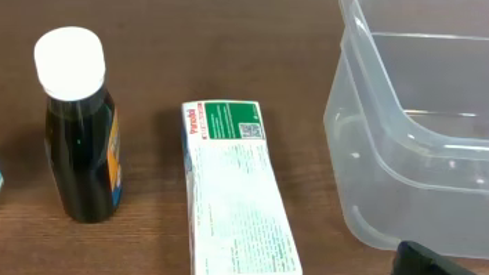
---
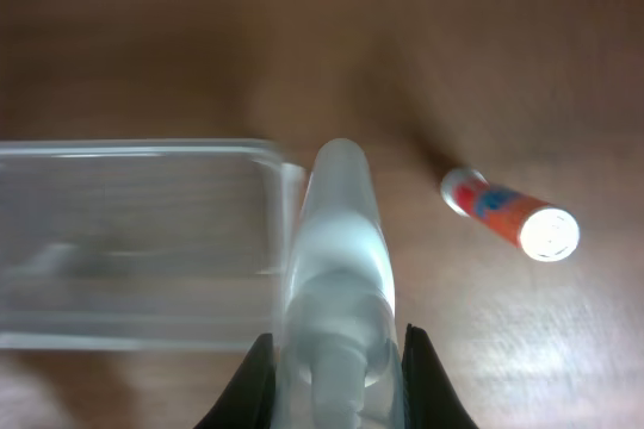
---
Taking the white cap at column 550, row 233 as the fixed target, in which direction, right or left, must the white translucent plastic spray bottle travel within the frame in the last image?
right
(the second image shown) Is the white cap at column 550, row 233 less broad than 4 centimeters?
yes
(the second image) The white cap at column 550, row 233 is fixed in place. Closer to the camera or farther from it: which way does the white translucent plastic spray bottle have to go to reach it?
farther
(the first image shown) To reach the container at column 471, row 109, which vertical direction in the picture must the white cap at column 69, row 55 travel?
down
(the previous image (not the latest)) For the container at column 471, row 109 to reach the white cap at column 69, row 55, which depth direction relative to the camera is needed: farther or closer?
closer
